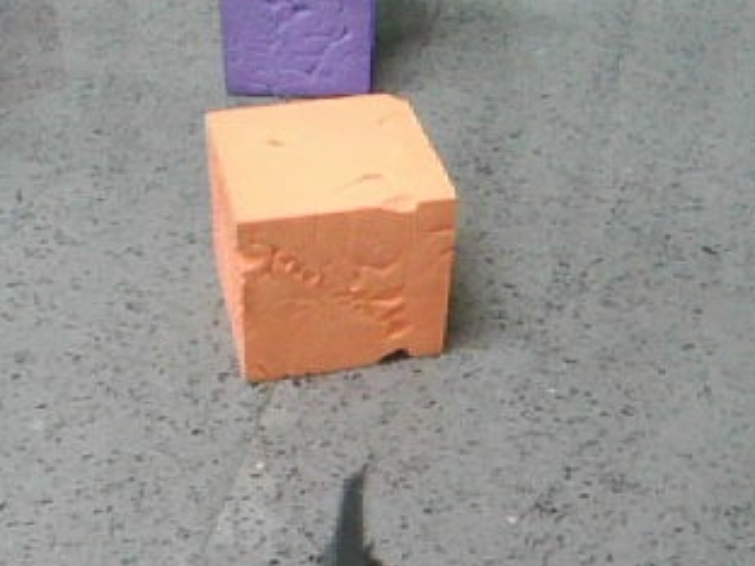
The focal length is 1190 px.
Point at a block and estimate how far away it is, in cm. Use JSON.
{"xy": [335, 197], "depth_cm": 32.8}
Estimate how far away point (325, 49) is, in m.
0.470
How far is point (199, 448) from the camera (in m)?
0.338
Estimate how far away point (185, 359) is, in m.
0.367
